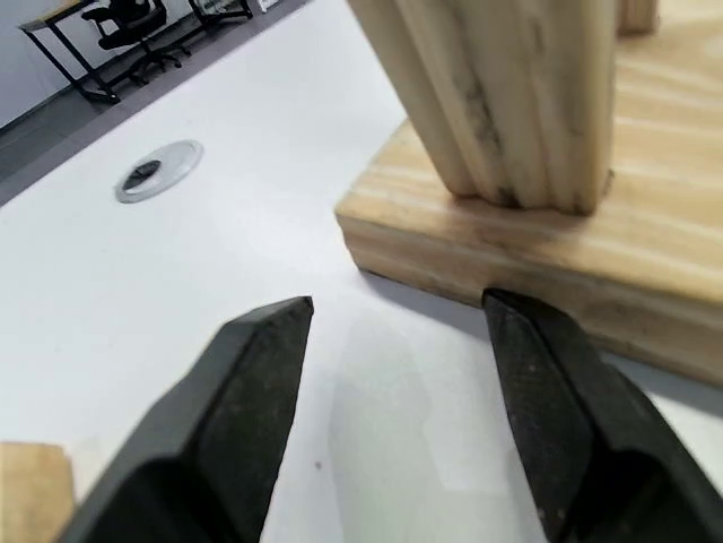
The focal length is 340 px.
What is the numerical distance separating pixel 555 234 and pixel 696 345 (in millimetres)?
39

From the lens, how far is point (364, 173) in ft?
0.41

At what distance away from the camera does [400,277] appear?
127 millimetres

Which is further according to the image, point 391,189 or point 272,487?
point 391,189

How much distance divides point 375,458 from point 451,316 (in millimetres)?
51

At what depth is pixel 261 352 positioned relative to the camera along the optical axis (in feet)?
0.22

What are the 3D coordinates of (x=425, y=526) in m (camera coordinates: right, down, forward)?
(0.012, 0.058, 0.084)

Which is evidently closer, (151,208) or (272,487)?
(272,487)

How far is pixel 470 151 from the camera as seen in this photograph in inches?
3.27

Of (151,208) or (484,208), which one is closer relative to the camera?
(484,208)

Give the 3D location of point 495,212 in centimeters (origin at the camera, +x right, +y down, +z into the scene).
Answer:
(3.3, -2.2, 9.5)

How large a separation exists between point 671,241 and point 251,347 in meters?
0.09

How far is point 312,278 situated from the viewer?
0.14 m

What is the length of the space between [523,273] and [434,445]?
2.06 inches

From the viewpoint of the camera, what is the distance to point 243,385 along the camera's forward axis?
2.40 inches

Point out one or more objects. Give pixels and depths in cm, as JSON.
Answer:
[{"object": "round metal grommet", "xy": [158, 172], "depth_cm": 24.5}]

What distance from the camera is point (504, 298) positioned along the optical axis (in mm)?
87

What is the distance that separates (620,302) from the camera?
0.259 ft
